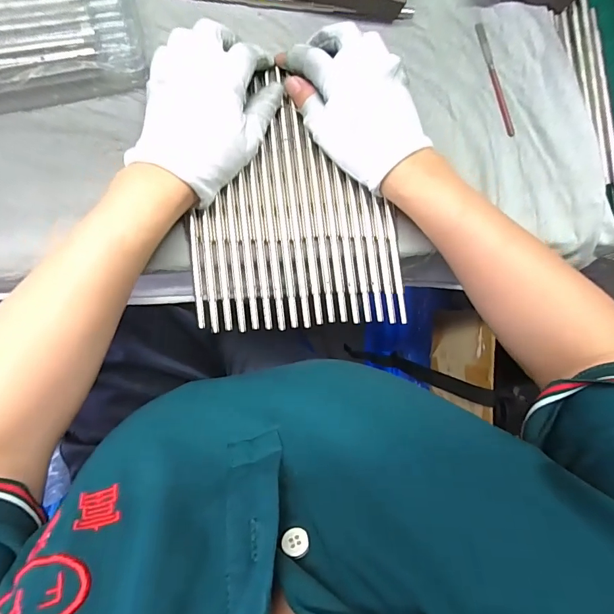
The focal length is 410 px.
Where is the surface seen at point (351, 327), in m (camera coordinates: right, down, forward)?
(0.035, 0.016, 0.323)

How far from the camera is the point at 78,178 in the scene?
30.7 centimetres

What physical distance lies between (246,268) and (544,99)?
1.008 ft

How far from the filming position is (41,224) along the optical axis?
0.299 metres

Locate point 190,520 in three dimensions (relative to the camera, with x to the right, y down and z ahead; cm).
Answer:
(-4.8, 8.7, 16.5)

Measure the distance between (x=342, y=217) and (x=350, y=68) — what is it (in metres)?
0.108

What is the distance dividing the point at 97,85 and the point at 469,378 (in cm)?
56.9

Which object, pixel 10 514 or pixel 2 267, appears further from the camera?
pixel 2 267

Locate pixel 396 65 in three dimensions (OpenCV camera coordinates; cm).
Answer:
(6.9, -18.6, 31.3)

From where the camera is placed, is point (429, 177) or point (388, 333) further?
point (388, 333)

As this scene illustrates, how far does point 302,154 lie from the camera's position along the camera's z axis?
1.085ft

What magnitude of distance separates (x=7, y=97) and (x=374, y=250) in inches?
11.61

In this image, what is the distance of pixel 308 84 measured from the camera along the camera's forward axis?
1.031 ft

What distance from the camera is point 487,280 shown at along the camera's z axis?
30.1 cm

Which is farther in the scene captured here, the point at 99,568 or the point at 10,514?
the point at 10,514

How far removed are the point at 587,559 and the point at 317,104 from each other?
0.310 m

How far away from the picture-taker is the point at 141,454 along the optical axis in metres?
0.193

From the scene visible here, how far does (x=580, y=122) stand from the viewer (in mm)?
354

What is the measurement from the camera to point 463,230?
29.2 centimetres

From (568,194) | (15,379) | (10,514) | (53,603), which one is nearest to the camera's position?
(53,603)

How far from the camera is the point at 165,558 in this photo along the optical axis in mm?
152

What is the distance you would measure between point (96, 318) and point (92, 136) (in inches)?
6.06

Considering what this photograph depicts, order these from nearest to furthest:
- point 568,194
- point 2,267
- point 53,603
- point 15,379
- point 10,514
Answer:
point 53,603 < point 10,514 < point 15,379 < point 2,267 < point 568,194
